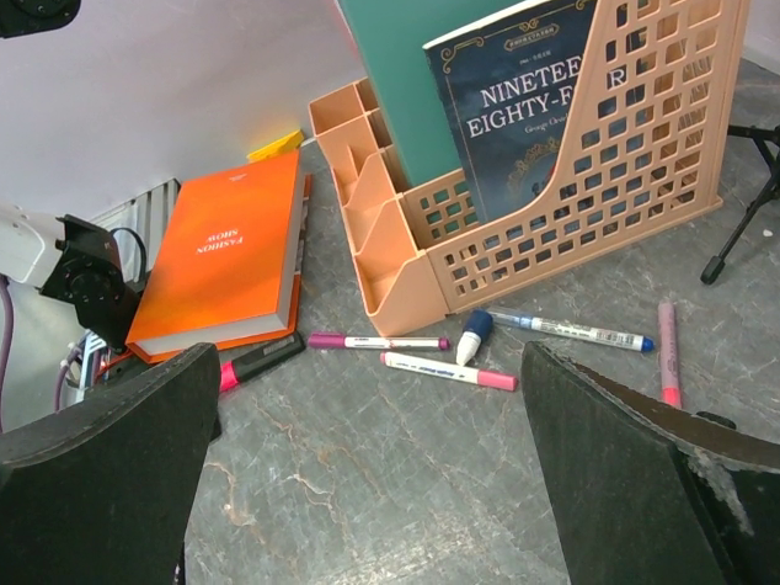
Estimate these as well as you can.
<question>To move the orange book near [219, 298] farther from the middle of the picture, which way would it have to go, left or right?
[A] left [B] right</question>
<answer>[A] left</answer>
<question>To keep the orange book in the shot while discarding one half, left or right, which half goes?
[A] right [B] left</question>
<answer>[A] right</answer>
